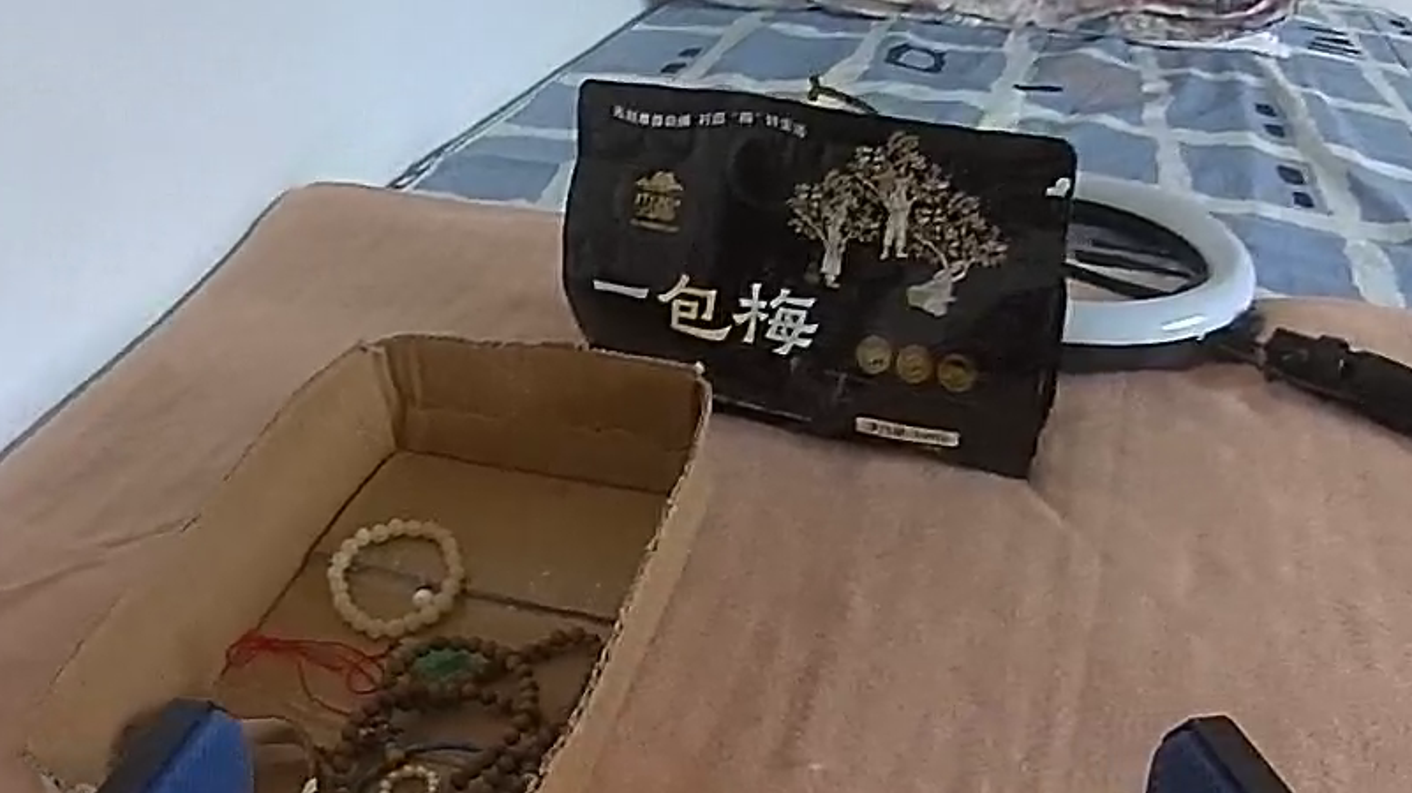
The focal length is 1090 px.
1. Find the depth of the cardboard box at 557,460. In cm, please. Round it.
48 centimeters
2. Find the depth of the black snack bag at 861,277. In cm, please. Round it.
47 centimeters
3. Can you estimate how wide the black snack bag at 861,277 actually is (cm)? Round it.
14 centimeters
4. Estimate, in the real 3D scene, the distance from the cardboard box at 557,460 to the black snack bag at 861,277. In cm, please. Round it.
16 centimeters
